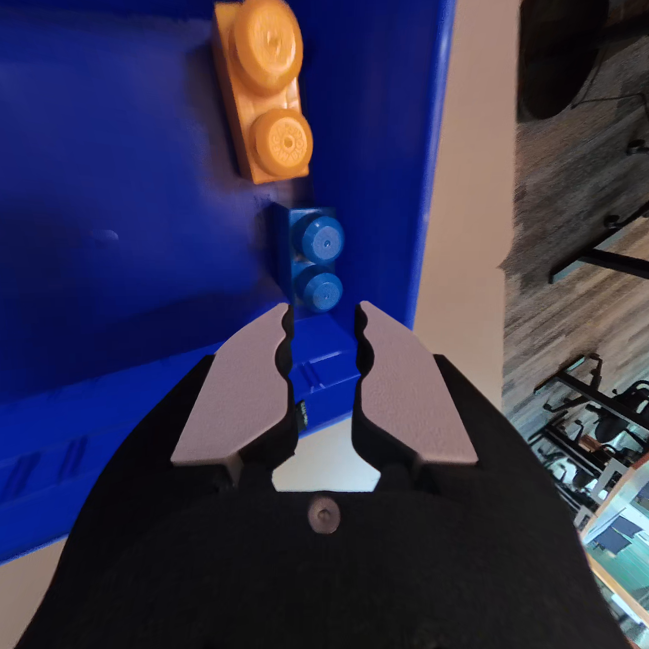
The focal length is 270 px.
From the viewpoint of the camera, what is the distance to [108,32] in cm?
12.3

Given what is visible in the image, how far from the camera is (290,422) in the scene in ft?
0.244

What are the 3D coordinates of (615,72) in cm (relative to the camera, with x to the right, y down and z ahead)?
(118.3, -102.6, 110.7)

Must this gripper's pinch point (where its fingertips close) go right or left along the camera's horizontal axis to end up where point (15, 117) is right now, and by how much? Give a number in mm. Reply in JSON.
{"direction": "left", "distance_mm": 141}

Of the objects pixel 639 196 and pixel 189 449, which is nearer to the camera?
pixel 189 449

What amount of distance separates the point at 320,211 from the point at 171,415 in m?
0.130

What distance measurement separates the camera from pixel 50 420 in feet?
0.555

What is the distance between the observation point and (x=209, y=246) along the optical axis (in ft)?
0.601

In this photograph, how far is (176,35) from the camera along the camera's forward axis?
13.2 cm

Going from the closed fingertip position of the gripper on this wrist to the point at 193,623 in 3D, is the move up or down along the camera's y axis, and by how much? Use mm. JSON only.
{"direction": "down", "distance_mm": 51}

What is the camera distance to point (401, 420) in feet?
0.235

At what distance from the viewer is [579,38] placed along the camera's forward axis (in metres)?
0.838

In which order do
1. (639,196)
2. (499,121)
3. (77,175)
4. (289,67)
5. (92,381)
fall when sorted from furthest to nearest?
(639,196)
(499,121)
(92,381)
(77,175)
(289,67)

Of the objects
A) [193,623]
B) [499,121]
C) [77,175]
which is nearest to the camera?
[193,623]

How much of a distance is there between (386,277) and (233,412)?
11.1 centimetres

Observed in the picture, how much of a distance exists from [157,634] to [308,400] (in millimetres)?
140

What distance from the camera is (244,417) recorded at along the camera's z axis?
72mm

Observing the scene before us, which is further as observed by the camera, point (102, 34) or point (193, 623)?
point (102, 34)

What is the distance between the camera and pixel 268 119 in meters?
0.117

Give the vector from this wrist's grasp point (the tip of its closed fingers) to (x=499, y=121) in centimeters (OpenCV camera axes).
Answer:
(14.6, -16.0, 8.2)

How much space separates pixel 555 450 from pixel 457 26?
468.5cm

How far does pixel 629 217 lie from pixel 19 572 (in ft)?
8.079

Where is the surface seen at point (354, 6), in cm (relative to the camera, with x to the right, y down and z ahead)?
(1.2, -13.0, 11.1)

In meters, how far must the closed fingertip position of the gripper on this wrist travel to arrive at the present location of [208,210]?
0.102

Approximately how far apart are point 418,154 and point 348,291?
0.101 metres

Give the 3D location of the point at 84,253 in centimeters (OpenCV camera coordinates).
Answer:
(-14.0, -4.2, 15.8)

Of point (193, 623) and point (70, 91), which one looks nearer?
point (193, 623)
